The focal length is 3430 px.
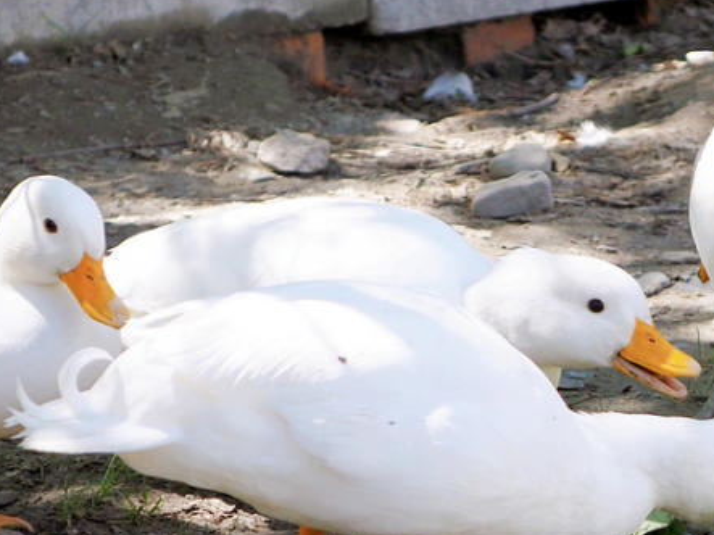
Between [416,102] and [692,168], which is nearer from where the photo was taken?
[692,168]

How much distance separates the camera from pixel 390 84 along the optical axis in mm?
13876

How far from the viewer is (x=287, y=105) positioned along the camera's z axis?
12.7 metres

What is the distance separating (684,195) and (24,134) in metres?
2.34

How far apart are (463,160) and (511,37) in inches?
108

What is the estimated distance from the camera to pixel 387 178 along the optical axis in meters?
11.5

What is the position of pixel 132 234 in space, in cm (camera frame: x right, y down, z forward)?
(-67, -10, 1026)

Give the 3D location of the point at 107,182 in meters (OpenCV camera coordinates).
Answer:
(-0.81, -0.28, 11.21)

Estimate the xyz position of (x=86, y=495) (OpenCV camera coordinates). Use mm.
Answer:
(-587, 494, 7468)

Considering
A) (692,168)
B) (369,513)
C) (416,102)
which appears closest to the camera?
(369,513)

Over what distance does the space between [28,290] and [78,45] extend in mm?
5821

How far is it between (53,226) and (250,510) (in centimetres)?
92

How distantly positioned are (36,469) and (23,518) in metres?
0.51

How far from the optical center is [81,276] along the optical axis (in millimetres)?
6961

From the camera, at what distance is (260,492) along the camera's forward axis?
237 inches

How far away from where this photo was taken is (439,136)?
12530 mm

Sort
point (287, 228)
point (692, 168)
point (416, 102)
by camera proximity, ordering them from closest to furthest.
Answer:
point (287, 228), point (692, 168), point (416, 102)

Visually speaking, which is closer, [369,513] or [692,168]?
[369,513]

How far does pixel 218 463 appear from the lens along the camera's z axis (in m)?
6.00

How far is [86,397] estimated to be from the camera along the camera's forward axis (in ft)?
20.3

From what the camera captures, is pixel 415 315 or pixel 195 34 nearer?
pixel 415 315

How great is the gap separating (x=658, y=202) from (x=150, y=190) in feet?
5.36

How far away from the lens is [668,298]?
9.48 m
